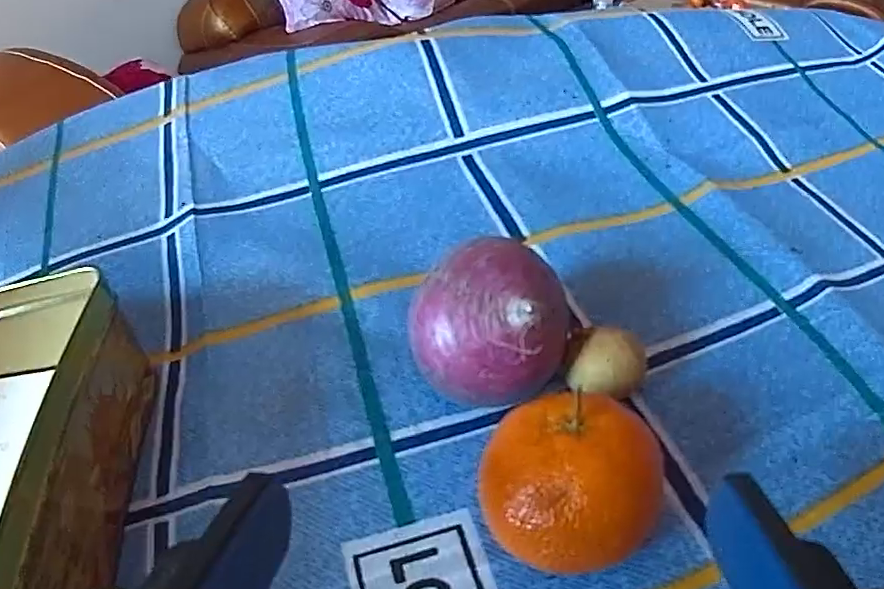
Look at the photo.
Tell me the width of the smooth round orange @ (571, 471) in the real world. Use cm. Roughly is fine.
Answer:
4 centimeters
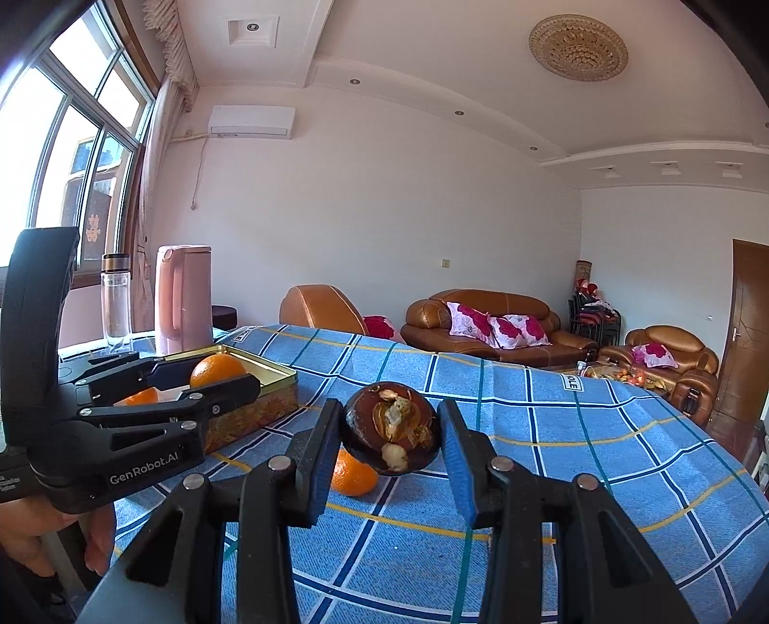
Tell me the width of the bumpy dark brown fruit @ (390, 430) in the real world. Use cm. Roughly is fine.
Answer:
4 centimeters
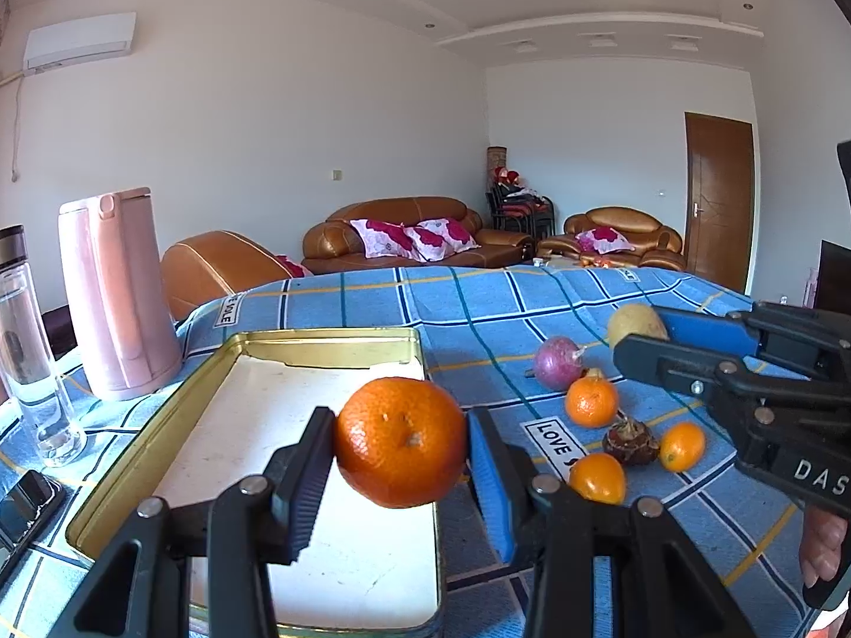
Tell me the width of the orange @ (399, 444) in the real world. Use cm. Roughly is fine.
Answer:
4 centimeters
